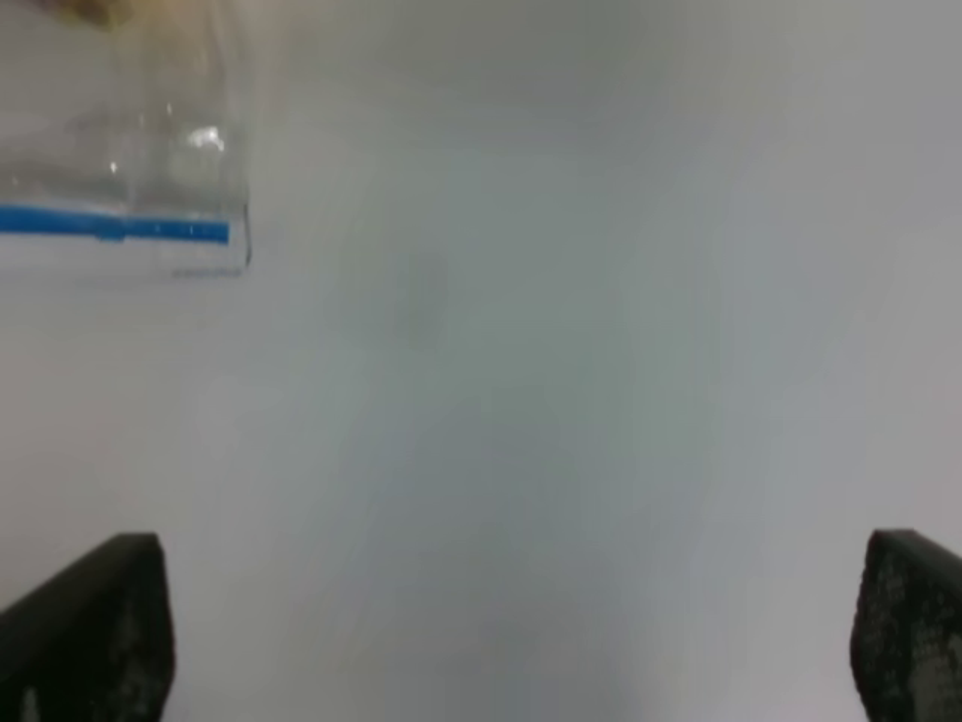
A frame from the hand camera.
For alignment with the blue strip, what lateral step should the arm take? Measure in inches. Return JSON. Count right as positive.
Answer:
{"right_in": -7.6}
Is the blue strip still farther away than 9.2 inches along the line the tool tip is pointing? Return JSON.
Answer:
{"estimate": true}
